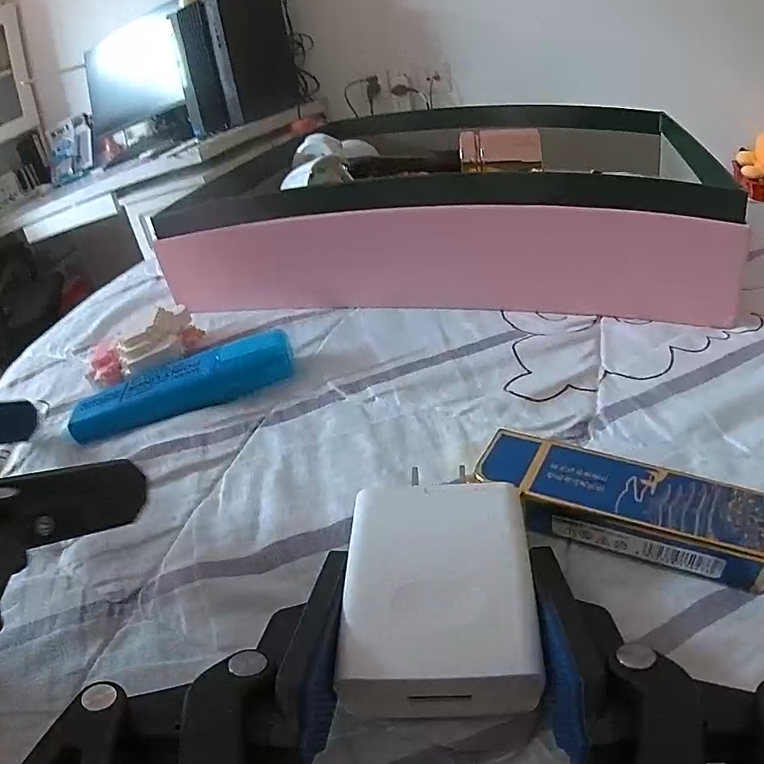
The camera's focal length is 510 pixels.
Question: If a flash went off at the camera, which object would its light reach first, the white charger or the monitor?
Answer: the white charger

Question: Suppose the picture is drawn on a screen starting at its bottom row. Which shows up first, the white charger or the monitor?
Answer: the white charger

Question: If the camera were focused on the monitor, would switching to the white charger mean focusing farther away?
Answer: no

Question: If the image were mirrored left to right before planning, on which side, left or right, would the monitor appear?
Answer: right

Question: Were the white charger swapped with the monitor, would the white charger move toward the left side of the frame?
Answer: yes

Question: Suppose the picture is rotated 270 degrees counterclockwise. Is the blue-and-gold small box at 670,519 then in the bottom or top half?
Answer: bottom

